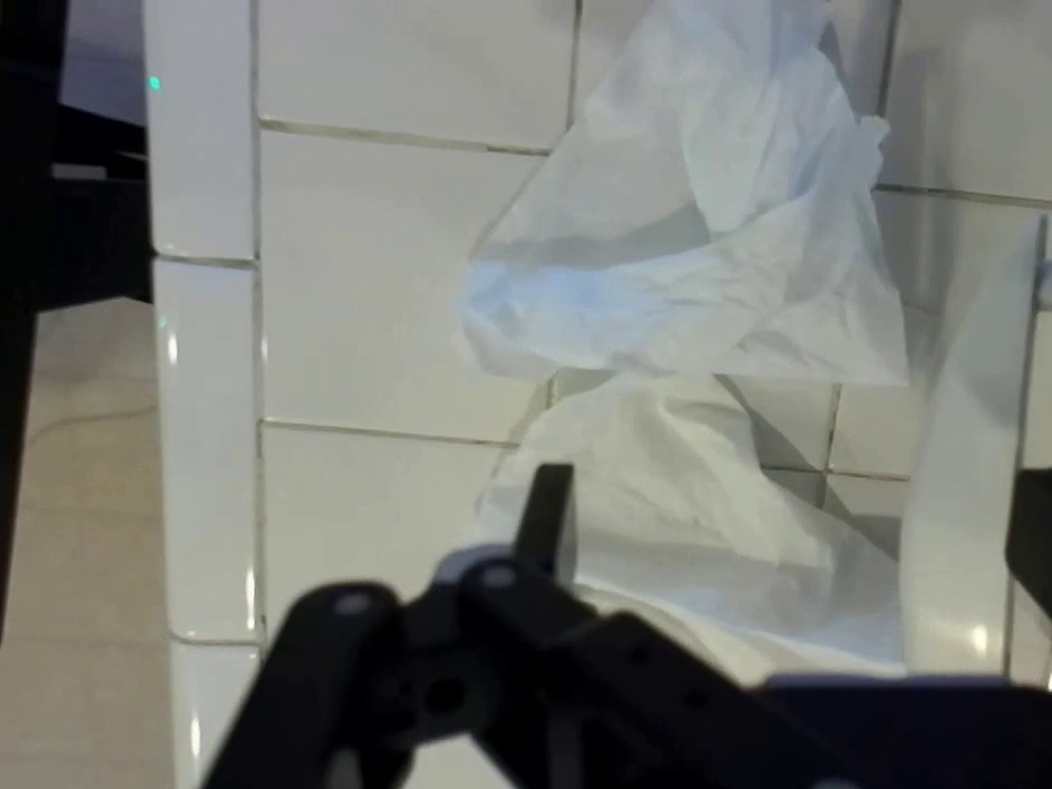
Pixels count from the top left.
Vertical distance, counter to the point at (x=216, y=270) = 0.0 cm
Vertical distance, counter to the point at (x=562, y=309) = 3.2 cm
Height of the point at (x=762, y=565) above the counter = 2.3 cm
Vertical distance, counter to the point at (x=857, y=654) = 4.8 cm
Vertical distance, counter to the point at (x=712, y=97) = 2.7 cm
